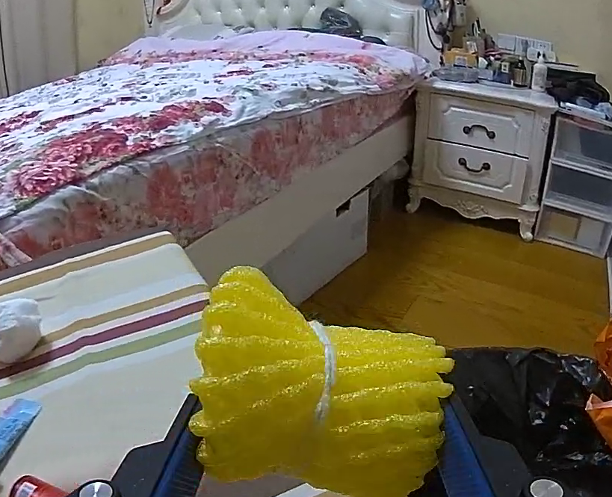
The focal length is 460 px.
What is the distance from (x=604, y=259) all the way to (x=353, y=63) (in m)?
1.21

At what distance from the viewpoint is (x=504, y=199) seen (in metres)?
1.64

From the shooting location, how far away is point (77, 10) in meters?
2.61

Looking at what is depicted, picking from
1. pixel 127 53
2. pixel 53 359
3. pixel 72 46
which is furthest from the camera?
pixel 72 46

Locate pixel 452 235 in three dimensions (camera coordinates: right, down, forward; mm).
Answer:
(562, -54, 1705)

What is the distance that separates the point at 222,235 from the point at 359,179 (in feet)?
2.16

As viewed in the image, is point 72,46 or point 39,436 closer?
point 39,436

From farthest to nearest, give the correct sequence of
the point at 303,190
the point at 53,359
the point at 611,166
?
the point at 611,166 → the point at 303,190 → the point at 53,359

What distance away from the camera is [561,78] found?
1.50m

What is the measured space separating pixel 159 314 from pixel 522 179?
1.60 metres

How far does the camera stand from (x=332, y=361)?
105 millimetres

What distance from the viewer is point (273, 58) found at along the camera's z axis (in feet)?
5.13

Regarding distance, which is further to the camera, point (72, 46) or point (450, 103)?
point (72, 46)

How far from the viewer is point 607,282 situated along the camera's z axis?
1409mm

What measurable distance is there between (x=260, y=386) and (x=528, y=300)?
1.44m

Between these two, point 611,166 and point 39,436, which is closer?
point 39,436

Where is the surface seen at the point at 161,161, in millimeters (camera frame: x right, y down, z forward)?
(-240, -148, 727)

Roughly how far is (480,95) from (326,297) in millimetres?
924

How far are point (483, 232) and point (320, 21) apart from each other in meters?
1.24

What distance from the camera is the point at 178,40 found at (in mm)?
2136

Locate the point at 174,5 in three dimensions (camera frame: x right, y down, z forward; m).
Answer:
(-0.805, -1.500, 2.452)

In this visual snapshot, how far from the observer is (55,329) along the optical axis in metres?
0.28

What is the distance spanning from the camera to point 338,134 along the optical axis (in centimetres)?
123.7
